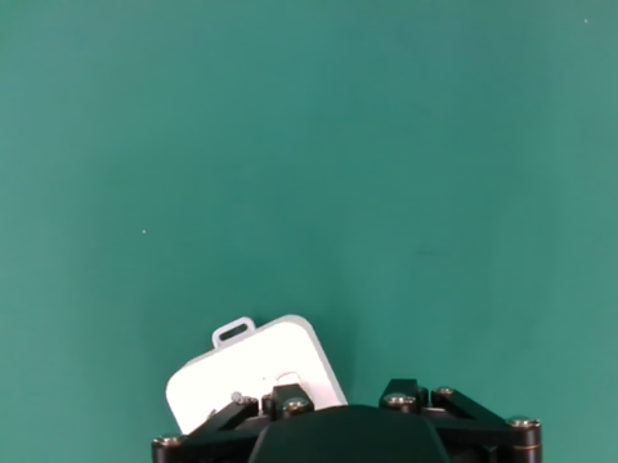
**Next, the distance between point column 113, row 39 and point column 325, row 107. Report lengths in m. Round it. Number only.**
0.11

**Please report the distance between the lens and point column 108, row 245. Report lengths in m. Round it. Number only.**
0.31

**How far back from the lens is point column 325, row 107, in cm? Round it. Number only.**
30

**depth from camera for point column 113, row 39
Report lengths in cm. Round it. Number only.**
31

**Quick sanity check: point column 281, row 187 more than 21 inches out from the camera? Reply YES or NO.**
NO

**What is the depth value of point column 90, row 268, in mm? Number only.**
314

